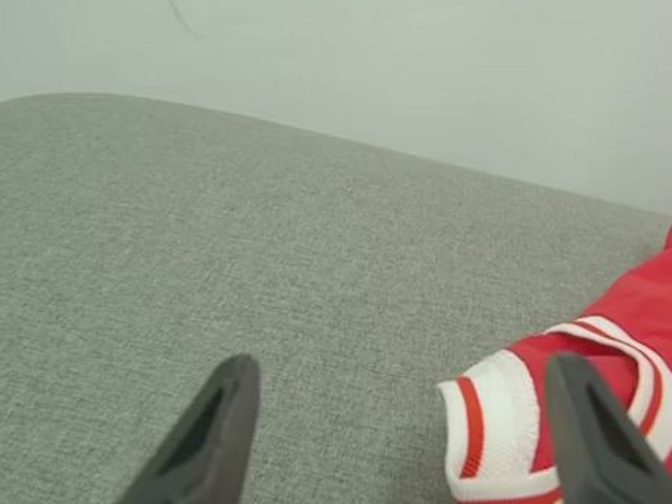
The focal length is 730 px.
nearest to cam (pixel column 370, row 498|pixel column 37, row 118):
Pixel column 370, row 498
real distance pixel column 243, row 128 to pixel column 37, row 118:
111 mm
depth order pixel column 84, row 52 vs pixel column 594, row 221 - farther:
Pixel column 84, row 52
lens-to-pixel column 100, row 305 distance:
255 mm
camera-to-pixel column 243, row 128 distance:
433 mm
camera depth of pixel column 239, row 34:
588 mm
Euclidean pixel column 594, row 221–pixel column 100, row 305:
247 mm
